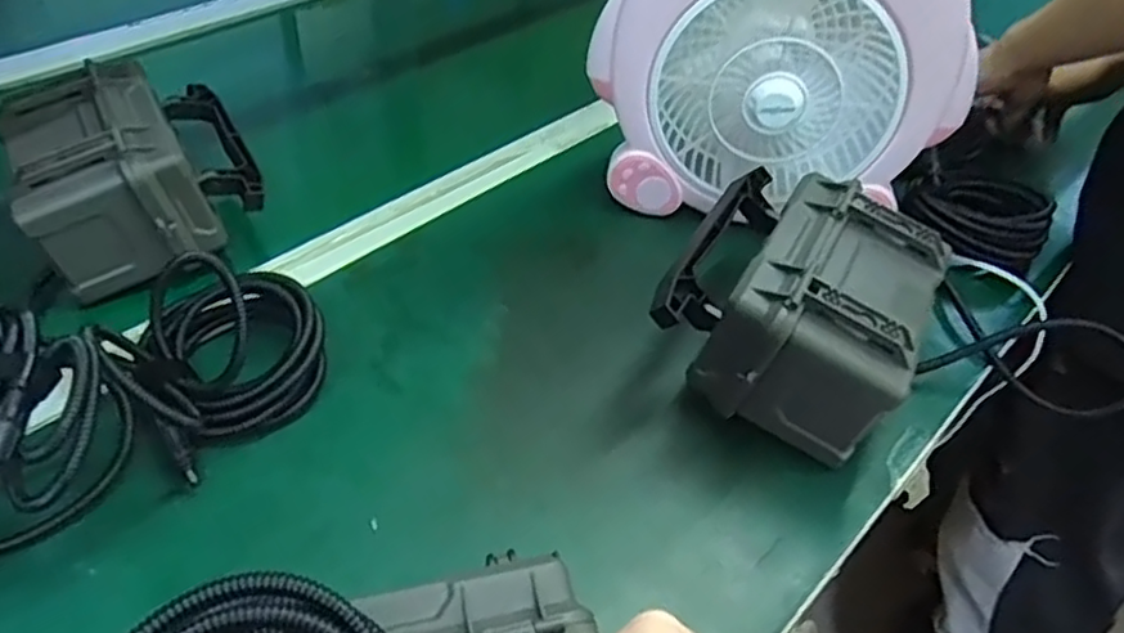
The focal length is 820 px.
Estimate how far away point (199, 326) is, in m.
0.461
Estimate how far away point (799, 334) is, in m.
0.482
